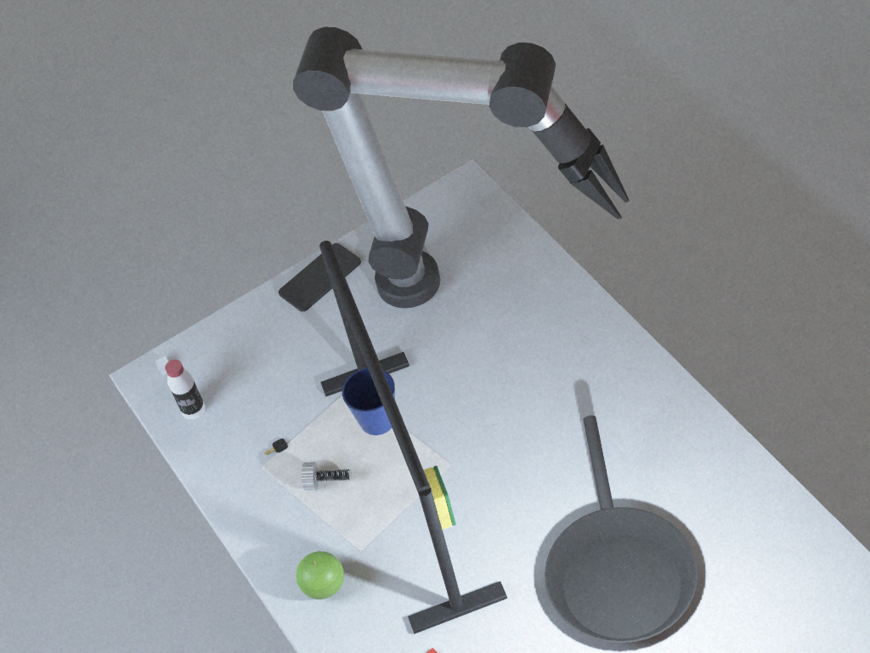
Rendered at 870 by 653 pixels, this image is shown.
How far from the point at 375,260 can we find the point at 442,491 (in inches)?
25.56

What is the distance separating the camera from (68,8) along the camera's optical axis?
4725mm

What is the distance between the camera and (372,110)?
168.56 inches

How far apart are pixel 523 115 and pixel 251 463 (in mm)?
784

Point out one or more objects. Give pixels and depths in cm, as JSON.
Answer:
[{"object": "bolt", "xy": [317, 475], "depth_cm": 271.2}, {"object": "cup", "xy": [367, 401], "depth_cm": 248.0}]

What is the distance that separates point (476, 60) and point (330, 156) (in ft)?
5.624

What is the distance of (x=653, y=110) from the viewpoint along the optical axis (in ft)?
13.559

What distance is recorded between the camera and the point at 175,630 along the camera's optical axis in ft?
11.196

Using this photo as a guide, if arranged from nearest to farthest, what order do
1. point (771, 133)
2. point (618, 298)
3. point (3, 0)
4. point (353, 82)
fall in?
point (353, 82)
point (618, 298)
point (771, 133)
point (3, 0)

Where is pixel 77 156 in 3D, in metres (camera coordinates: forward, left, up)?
(4.338, 0.975, 0.462)

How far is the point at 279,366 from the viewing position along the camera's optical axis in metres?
2.907

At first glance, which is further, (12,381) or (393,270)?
(12,381)

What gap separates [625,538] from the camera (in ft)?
8.487

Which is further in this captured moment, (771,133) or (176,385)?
(771,133)

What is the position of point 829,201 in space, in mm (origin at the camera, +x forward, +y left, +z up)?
(3868, -960, 305)

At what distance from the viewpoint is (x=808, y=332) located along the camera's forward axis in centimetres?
364.3

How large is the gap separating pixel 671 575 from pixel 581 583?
0.472ft

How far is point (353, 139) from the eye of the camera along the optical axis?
2.632 meters
